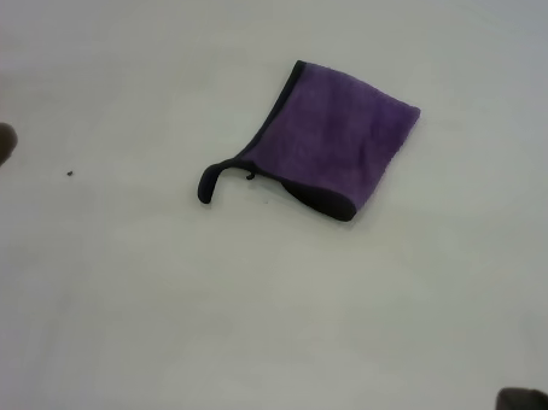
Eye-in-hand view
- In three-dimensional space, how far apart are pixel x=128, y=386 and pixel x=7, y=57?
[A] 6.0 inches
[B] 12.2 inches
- [B]
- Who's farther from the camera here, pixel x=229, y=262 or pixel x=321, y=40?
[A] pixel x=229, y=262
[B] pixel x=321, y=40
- [B]
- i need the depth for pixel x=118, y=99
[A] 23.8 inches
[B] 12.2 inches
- [A]
